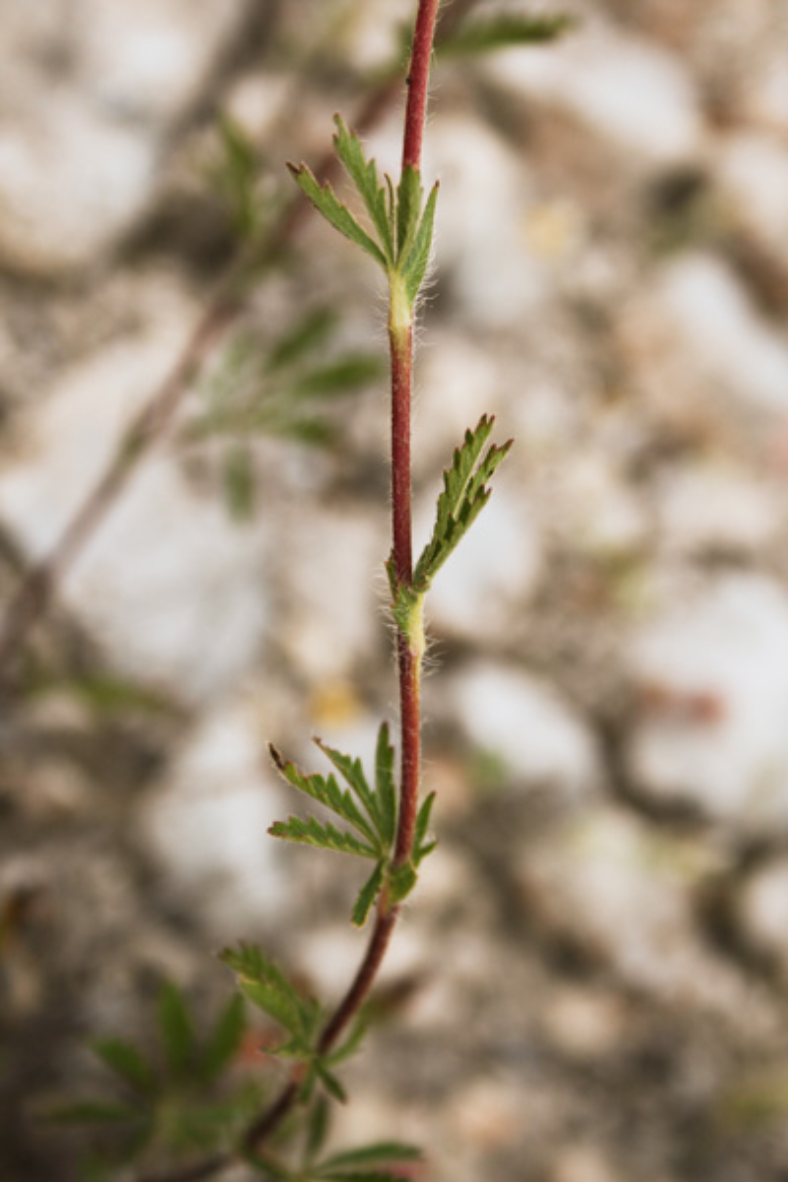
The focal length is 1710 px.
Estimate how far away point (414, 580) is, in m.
0.165
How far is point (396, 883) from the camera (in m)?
0.182
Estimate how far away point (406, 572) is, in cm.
16.6
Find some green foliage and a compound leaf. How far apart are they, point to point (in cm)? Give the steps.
Green foliage: pixel (450, 519), depth ≈ 16.2 cm
Compound leaf: pixel (365, 182), depth ≈ 16.0 cm
Difference in the image plane ≈ 3.2 cm
Depth difference = 16.2 − 16.0 = 0.2 cm
Straight-line distance = √(difference in the image plane² + depth difference²) = √(3.2² + 0.2²) = 3.2 cm
